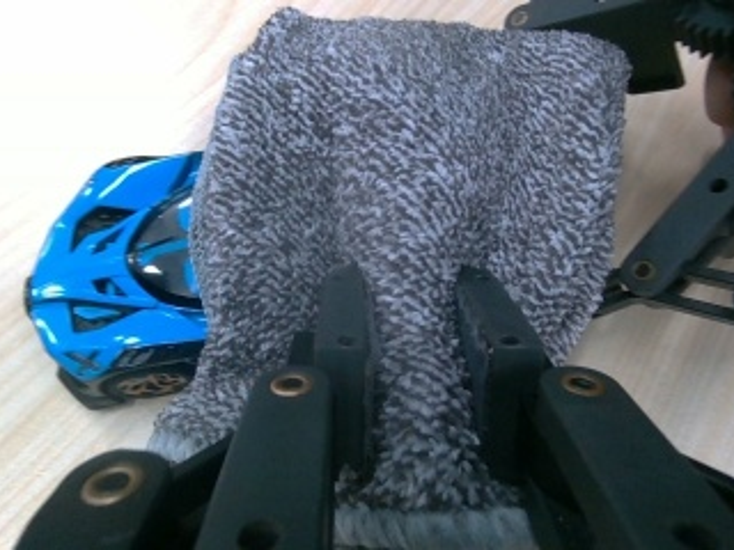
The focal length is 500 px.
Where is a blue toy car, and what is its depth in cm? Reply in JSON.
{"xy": [113, 303], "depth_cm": 12.8}
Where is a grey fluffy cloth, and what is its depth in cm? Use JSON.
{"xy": [414, 154], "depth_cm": 9.9}
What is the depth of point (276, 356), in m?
0.100
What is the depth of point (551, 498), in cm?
6.8
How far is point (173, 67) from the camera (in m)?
0.199
